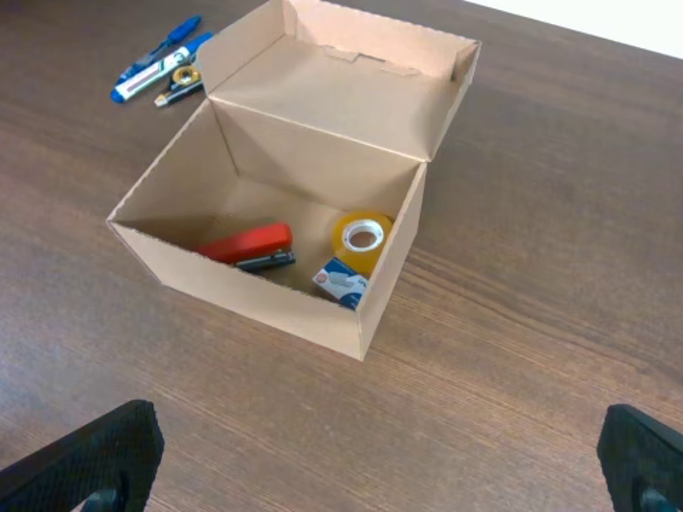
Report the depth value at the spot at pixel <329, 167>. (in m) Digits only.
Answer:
0.401
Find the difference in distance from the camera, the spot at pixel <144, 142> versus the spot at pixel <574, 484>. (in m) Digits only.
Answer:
0.185
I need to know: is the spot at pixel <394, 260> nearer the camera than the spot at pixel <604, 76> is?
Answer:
yep
